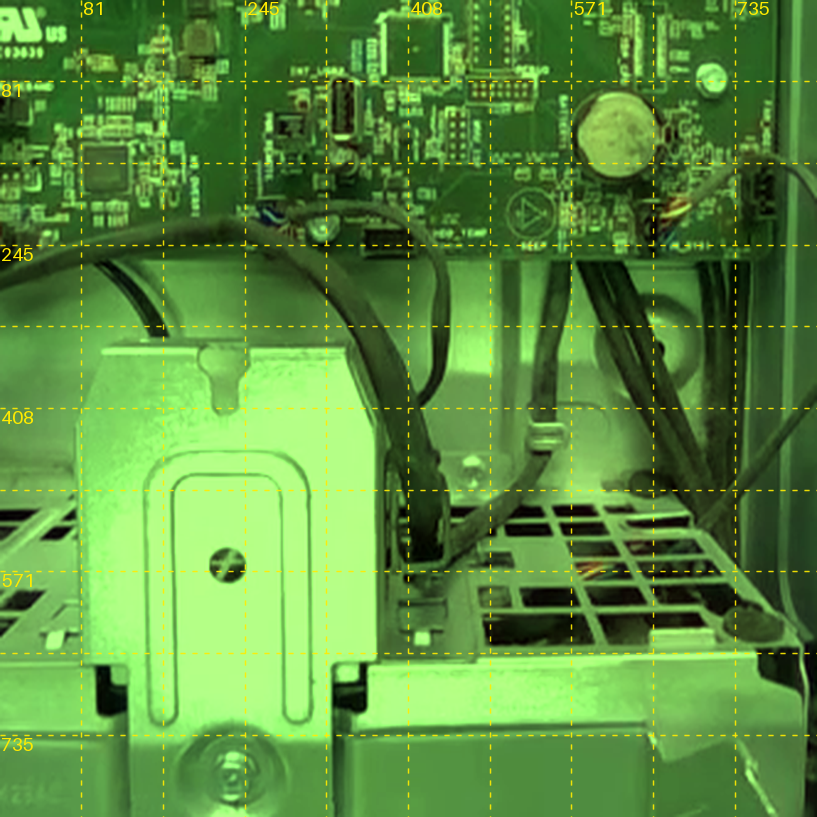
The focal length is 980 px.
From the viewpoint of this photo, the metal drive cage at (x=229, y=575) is 159 mm away.
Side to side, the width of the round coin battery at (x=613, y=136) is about 22 mm.
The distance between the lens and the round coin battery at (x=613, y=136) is 231 mm.
